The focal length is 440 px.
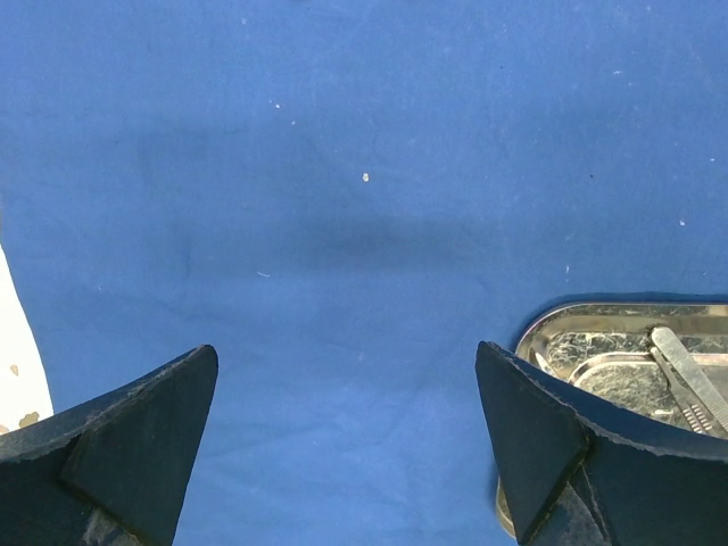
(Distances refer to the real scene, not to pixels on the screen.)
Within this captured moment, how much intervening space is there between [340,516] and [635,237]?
0.244 m

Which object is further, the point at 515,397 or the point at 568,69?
the point at 568,69

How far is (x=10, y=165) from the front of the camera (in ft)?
0.740

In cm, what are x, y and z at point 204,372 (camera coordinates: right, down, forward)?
(-5.1, 2.9, 13.5)

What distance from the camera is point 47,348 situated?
0.853 feet

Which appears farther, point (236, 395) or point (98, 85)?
point (236, 395)

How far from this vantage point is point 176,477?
11.5cm

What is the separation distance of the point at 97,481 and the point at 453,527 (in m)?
0.262

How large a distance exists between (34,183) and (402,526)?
0.965ft

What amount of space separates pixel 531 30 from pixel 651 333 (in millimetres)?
167

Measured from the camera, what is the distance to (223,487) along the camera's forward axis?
0.942ft

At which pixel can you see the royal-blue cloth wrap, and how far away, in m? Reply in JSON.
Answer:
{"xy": [341, 171], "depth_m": 0.218}

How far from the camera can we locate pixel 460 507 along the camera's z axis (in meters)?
0.281

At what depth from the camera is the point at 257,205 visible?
225 millimetres

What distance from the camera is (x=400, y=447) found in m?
0.269

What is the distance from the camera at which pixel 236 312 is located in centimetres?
24.6

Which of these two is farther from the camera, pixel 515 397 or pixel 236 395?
pixel 236 395

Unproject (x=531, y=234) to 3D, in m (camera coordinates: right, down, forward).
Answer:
(0.081, -0.021, 0.223)
